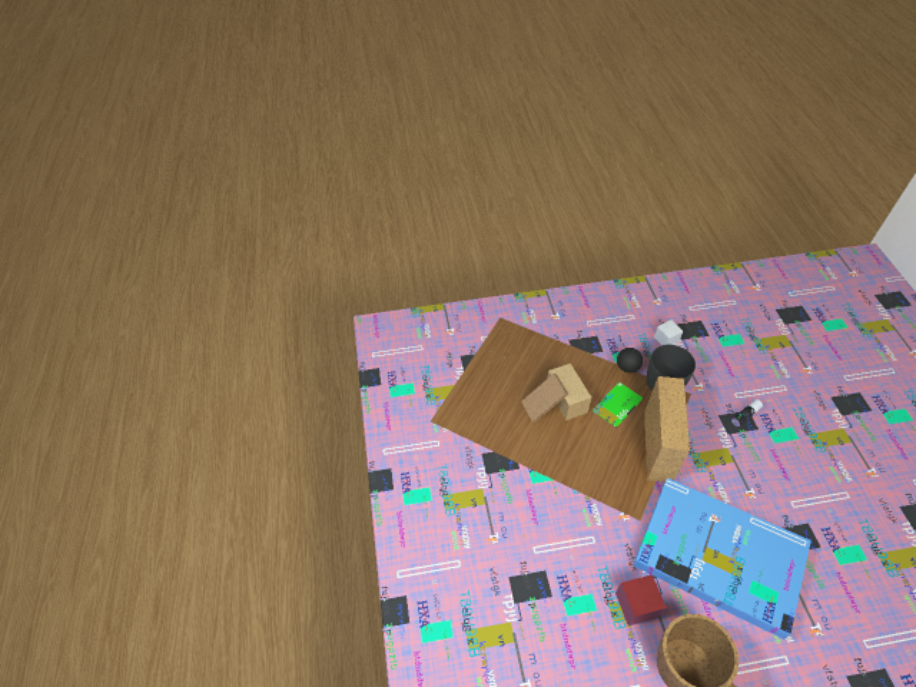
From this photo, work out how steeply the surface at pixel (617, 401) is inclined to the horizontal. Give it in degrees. roughly 0°
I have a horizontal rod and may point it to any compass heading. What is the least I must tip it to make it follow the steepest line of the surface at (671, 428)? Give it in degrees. roughly 0°
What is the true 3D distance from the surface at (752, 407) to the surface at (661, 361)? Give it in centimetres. roughly 17.7 centimeters
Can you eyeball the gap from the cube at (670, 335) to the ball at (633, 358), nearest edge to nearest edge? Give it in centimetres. roughly 6.9 centimeters
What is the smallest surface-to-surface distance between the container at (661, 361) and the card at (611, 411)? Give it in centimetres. roughly 2.5 centimeters
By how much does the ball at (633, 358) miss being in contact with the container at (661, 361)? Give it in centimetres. roughly 1.2 centimeters
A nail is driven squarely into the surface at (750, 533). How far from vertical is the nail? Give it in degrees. roughly 0°
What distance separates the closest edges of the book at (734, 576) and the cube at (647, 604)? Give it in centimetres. roughly 2.0 centimeters
